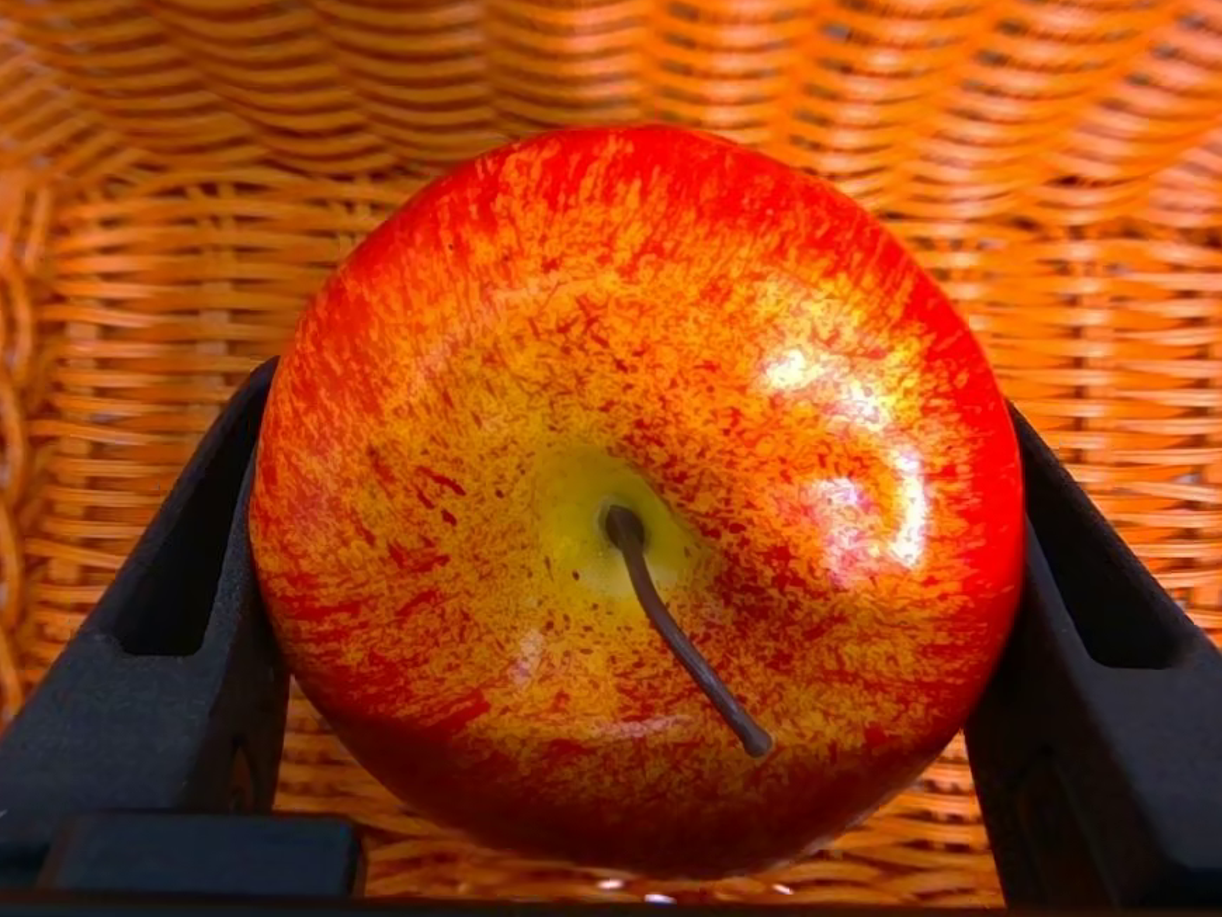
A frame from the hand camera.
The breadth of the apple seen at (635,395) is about 67 millimetres.
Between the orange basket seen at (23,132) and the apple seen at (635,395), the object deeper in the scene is the orange basket.
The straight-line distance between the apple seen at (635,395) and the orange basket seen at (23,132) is 137 millimetres.
